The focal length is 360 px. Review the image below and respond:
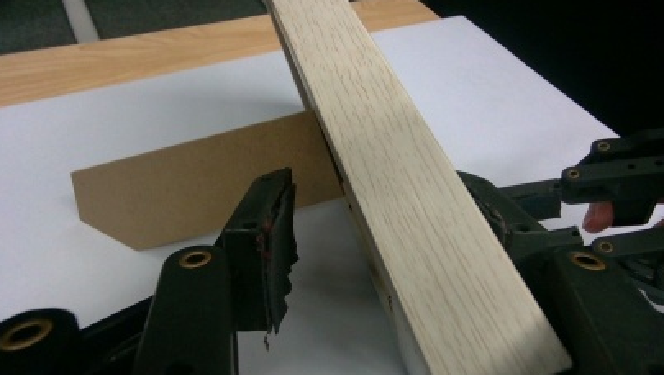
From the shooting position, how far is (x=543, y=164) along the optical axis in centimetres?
36.6

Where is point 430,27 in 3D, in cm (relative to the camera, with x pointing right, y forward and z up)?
(13.7, 49.4, 22.5)

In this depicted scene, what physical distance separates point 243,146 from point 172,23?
4.861 feet

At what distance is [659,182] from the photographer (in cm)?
16.0

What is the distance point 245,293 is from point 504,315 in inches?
2.04

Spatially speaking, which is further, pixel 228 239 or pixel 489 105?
pixel 489 105

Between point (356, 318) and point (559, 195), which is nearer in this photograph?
point (559, 195)

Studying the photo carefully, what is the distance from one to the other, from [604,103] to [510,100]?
52.4 centimetres

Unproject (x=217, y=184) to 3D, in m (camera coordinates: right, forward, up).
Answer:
(-0.066, 0.206, 0.002)

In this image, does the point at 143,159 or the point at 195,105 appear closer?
the point at 143,159

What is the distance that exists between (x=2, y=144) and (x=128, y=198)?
0.14 m

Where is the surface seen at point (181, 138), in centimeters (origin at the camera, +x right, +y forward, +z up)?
(-12.6, 29.9, 4.1)

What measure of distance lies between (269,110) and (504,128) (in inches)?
10.00

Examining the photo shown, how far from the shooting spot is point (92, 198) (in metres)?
0.22

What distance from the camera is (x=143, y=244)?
0.23 metres

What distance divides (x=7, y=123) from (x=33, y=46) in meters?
1.23

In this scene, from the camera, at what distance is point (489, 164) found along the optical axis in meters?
0.35

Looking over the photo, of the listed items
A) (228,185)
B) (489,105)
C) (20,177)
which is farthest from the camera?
(489,105)

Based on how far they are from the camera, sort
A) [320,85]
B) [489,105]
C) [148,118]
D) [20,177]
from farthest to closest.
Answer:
[489,105] > [148,118] > [20,177] > [320,85]

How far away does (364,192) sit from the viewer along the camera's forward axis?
0.06m

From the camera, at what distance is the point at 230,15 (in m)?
1.50

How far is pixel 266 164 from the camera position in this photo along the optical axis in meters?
0.20

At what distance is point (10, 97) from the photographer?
12.31 inches
